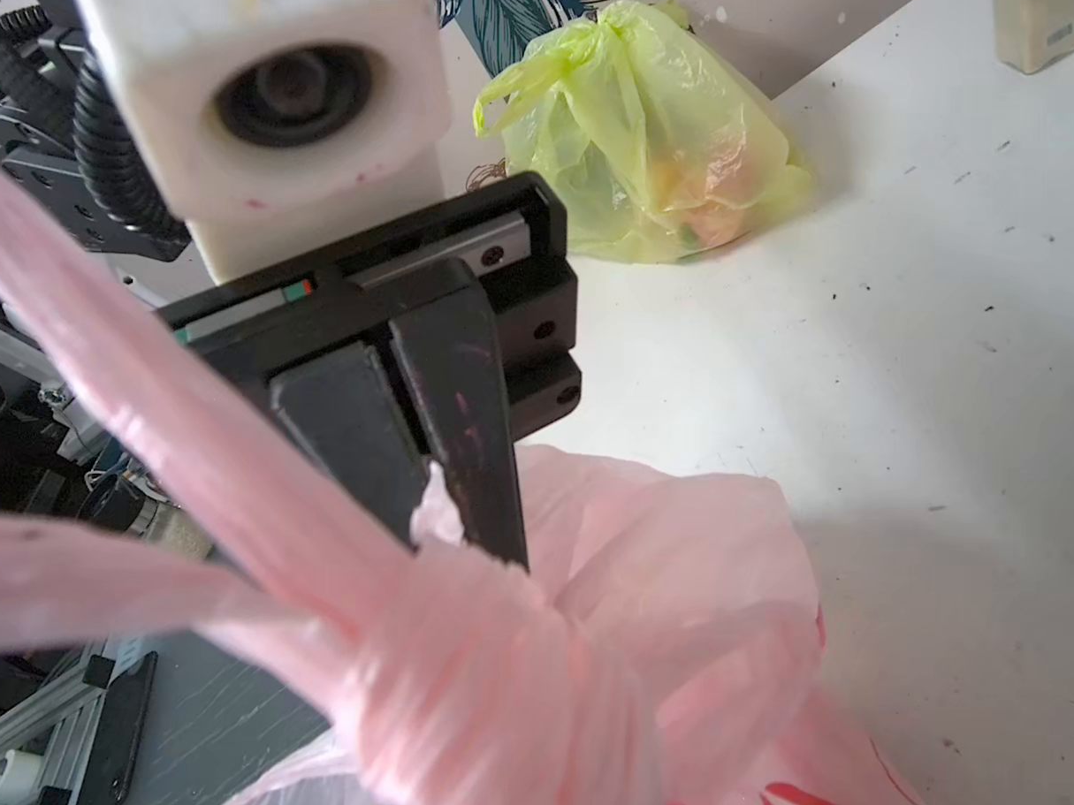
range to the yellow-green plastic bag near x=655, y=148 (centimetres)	50.3
